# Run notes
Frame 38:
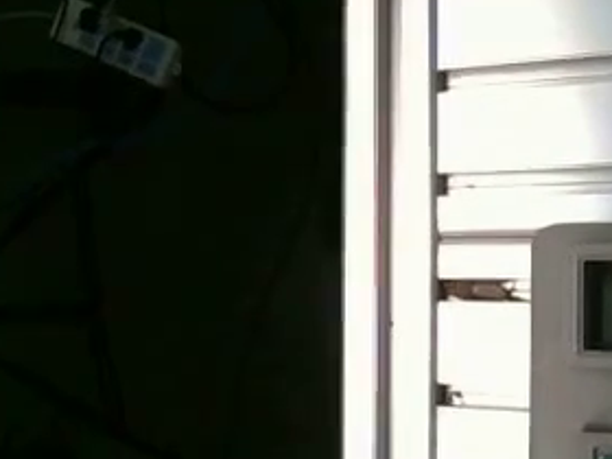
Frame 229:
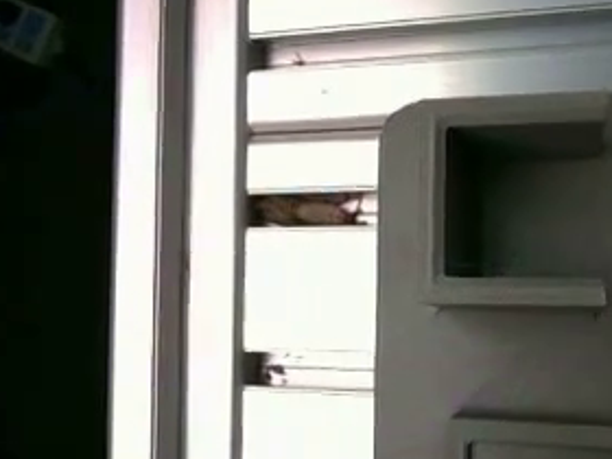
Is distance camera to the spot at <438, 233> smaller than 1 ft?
yes
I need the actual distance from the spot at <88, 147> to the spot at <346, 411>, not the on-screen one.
approx. 3.1 ft
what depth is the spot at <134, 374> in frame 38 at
approx. 4.2 ft
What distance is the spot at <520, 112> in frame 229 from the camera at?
approx. 0.5 ft
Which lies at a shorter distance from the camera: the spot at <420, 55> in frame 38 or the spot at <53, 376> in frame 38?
the spot at <420, 55> in frame 38
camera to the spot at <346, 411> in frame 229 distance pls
approx. 0.7 ft
